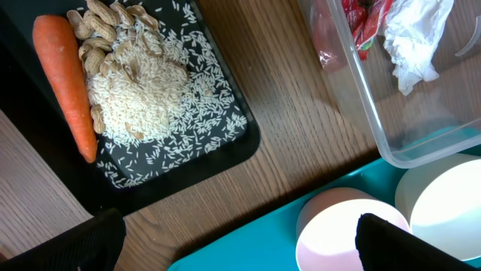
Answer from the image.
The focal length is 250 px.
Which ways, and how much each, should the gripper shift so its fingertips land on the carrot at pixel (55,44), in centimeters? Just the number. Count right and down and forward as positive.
-15.2, -5.2, 13.9
